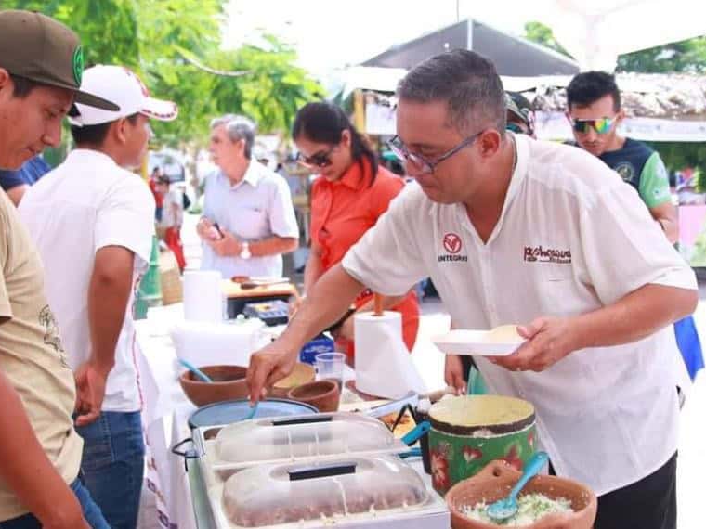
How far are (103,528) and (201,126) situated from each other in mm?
11016

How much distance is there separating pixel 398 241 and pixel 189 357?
1.01 m

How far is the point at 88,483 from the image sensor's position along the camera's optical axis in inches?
80.8

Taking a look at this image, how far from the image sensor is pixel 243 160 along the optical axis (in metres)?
4.16

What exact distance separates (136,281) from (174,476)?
54cm

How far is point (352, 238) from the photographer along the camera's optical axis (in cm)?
323

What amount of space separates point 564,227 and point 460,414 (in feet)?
1.47

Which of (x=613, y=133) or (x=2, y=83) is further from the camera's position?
(x=613, y=133)

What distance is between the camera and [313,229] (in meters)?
3.45

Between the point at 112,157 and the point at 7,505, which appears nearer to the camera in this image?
the point at 7,505

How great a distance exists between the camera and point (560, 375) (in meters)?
1.55

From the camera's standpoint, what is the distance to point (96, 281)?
189 cm

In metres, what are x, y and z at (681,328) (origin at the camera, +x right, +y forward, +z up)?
(1.27, 2.98, -0.25)

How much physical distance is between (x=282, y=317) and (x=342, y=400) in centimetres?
138

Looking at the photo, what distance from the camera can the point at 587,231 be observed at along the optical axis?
4.76 ft

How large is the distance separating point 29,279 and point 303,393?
2.79 ft

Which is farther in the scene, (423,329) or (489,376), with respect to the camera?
(423,329)

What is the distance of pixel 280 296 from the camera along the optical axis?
401cm

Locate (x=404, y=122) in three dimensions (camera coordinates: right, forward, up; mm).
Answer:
(98, 1459, 271)

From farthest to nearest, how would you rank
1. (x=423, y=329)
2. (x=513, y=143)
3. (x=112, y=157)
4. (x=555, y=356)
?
(x=423, y=329) > (x=112, y=157) > (x=513, y=143) > (x=555, y=356)

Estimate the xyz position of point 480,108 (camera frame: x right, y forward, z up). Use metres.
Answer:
(0.24, 1.44, 0.29)

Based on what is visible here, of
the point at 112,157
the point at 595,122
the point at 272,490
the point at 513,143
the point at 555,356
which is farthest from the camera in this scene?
the point at 595,122

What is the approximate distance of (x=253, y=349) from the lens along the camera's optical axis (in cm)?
270
